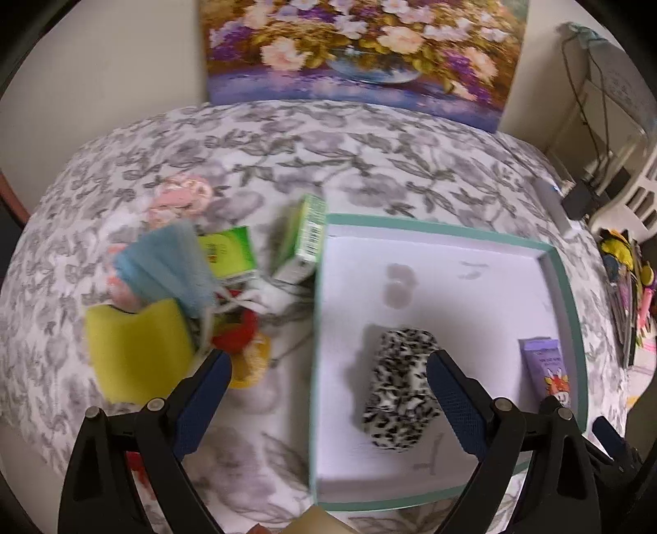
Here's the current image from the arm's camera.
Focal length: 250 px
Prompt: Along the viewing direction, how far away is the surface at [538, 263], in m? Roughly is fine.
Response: 0.24m.

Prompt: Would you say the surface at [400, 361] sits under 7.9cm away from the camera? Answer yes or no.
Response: No.

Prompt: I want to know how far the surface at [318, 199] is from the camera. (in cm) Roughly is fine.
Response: 20cm.

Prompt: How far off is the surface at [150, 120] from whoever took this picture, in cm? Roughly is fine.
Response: 37cm.

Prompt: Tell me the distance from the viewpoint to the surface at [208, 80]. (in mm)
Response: 323mm.

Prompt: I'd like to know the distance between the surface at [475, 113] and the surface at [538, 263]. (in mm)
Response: 334mm.

